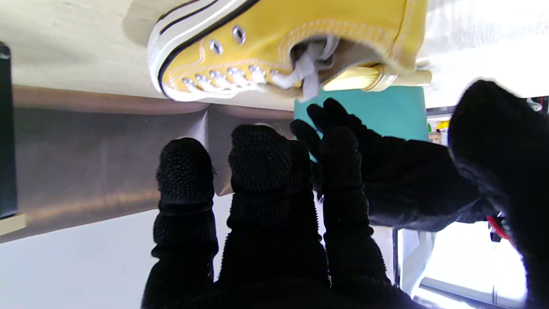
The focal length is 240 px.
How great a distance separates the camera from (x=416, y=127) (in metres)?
0.389

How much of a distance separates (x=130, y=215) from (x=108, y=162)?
10.3cm

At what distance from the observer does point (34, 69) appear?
27.3 centimetres

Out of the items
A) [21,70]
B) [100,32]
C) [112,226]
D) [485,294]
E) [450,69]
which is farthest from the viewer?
[485,294]

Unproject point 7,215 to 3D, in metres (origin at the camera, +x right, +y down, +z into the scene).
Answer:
(-0.232, 0.053, 0.210)

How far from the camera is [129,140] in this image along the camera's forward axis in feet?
1.479

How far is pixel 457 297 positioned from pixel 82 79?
2.955 m

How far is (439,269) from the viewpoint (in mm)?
2251

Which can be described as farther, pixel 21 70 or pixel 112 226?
pixel 112 226

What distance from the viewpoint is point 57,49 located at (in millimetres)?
221

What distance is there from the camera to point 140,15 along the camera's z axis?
170mm

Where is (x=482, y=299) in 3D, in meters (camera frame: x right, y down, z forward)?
(1.825, 1.274, 2.013)

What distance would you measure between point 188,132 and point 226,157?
0.353ft

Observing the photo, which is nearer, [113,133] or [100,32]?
[100,32]

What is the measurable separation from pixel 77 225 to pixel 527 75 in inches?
30.68

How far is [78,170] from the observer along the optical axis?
39.8 cm

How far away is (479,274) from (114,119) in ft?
9.458

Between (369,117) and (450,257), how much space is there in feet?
8.441

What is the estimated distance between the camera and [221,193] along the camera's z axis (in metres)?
0.578

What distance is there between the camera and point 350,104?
38.8 cm

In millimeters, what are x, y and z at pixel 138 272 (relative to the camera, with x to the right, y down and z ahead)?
(-253, 219, 452)

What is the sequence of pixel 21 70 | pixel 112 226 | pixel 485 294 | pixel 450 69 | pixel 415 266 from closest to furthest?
pixel 21 70 → pixel 450 69 → pixel 112 226 → pixel 415 266 → pixel 485 294

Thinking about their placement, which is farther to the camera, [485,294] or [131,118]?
[485,294]
